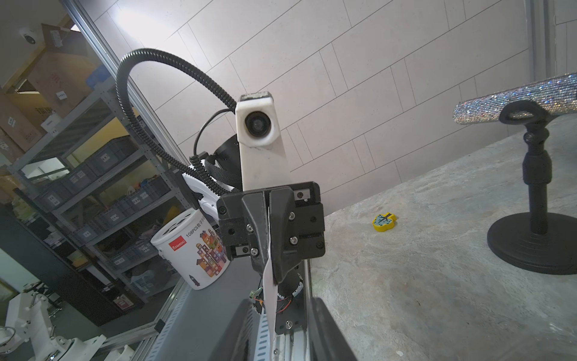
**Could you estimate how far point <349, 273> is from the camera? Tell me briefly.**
The camera is separated from point <349, 273> by 18.2 in.

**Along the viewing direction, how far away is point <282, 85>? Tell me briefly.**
Point <282, 85> has a depth from the camera of 24.4 in.

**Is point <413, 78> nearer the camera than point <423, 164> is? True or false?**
True

